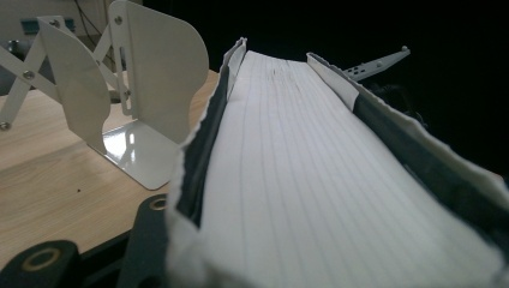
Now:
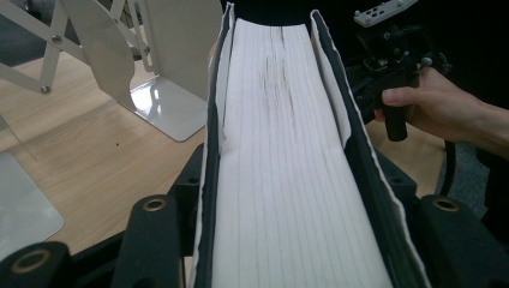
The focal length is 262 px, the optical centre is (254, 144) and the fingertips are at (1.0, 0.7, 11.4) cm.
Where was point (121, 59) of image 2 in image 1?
[98, 100]
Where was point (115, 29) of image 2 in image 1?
[96, 70]
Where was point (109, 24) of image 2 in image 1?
[90, 65]
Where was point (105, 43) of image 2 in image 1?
[82, 84]
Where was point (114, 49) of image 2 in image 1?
[91, 90]
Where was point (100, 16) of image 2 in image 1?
[82, 56]
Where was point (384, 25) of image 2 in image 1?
[366, 83]
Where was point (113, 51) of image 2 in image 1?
[90, 91]
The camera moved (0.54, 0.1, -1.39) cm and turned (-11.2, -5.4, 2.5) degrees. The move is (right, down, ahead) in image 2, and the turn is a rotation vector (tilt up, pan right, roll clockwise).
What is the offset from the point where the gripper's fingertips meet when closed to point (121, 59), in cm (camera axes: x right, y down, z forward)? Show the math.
Match in image 1: (98, 100)
Lens distortion: small
Corrected for the turn = (98, 100) rotated by (11.2, 5.4, -2.5) degrees = (120, 55)
Shift in y = 55 - 59 = -4 px, too small to triangulate
Depth by eye ~ 27.9 cm
Right of the camera = (x - centre x) * depth / focal length = (121 - 254) * 27.9 / 262 = -14.2 cm
Down from the camera = (y - centre y) * depth / focal length = (59 - 144) * 27.9 / 262 = -9.1 cm
From the fingertips = (right, down, depth) - fingertips = (-14.2, -9.1, 27.9) - (1.0, 0.7, 11.4) = (-15.2, -9.8, 16.5) cm
Between the fingers? no
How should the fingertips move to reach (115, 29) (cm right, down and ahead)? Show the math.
Match in image 1: (96, 70)
Lens distortion: small
Corrected for the turn = (96, 70) rotated by (11.2, 5.4, -2.5) degrees = (114, 23)
Shift in y = 23 - 29 = -6 px, too small to triangulate
Depth by eye ~ 25.2 cm
Right of the camera ~ -13.5 cm
Down from the camera ~ -11.2 cm
From the fingertips = (right, down, depth) - fingertips = (-13.5, -11.2, 25.2) - (1.0, 0.7, 11.4) = (-14.5, -11.9, 13.8) cm
Between the fingers? no
